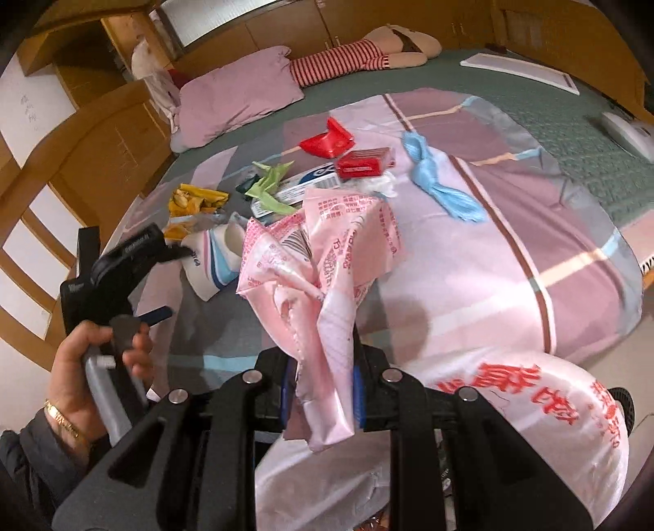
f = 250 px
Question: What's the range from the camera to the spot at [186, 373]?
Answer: approximately 9.5 in

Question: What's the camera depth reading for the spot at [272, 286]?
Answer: approximately 4.1 in

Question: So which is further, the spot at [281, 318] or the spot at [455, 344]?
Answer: the spot at [455, 344]

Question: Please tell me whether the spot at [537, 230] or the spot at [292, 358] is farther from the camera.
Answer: the spot at [537, 230]

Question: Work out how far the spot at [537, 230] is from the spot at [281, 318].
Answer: approximately 10.8 in

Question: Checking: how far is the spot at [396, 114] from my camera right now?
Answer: approximately 17.5 in

